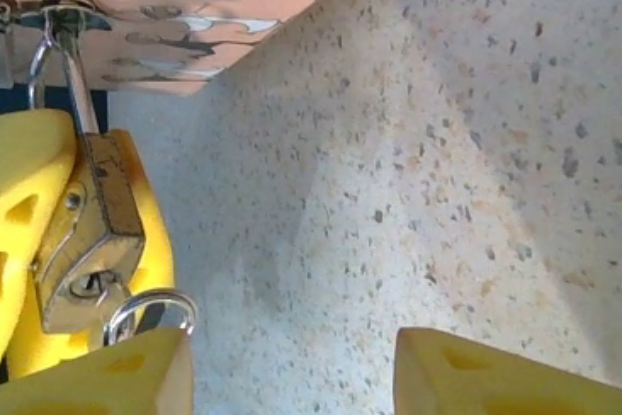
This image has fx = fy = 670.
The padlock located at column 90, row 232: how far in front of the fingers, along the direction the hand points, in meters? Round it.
0.03 m.
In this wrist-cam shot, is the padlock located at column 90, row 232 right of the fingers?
No.
